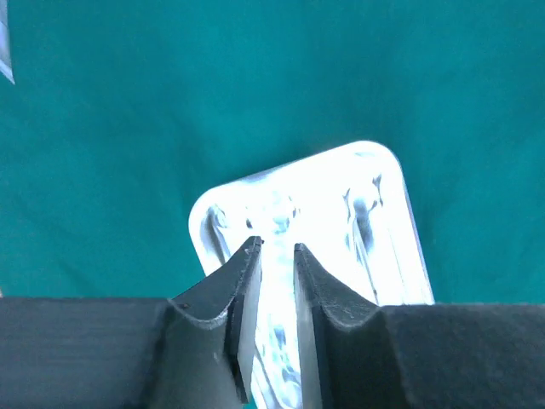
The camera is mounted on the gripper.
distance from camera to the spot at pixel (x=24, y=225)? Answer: 27.8 centimetres.
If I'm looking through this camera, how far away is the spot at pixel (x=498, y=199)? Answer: 30.3 centimetres.
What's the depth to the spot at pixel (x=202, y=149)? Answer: 28.0 centimetres.
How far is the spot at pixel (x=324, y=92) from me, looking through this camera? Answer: 28.1 centimetres.
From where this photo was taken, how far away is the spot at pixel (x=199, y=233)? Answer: 28.4 centimetres.
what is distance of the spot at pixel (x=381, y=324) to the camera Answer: 3.5 centimetres.
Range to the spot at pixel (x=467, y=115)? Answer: 29.0 centimetres.
